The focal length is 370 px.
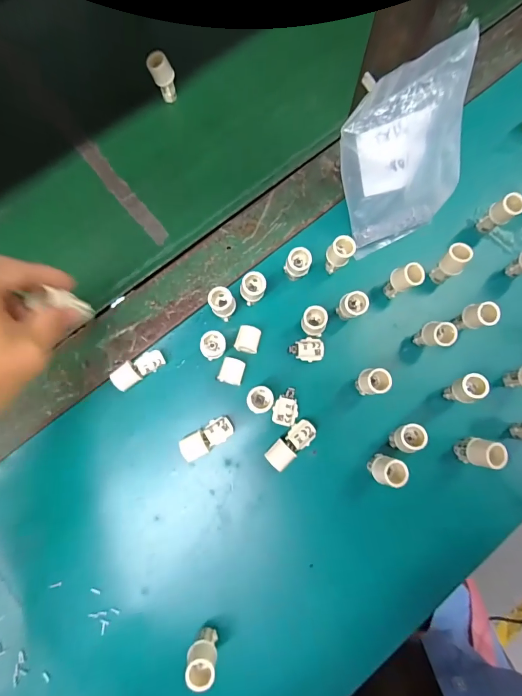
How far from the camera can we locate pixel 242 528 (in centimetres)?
29.6

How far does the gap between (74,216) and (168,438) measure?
8.88 inches

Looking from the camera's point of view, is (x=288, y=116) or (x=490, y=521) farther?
(x=288, y=116)

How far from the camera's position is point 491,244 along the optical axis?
1.137 ft

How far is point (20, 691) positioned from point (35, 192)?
42.0 centimetres

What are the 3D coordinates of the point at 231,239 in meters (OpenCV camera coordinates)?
(-0.027, -0.100, 0.340)

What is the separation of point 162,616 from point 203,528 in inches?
2.73

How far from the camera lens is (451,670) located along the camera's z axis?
301 millimetres

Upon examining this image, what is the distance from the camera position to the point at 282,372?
0.327m

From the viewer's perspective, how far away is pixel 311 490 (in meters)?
0.305

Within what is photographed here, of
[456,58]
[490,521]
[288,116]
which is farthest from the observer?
[288,116]

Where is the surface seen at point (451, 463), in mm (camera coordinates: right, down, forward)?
(159, 96, 306)

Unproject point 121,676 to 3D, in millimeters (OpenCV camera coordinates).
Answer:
(-104, 244, 273)

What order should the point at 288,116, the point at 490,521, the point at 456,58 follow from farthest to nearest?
1. the point at 288,116
2. the point at 490,521
3. the point at 456,58

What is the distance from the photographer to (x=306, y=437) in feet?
0.973

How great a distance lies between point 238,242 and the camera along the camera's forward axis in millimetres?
339

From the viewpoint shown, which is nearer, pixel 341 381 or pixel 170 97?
pixel 341 381

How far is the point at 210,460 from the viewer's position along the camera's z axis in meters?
0.307

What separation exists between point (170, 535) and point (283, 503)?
94 mm

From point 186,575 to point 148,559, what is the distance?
0.032 metres

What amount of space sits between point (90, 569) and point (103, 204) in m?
0.319

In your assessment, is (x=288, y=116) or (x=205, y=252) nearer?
(x=205, y=252)

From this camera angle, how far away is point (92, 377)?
12.41 inches
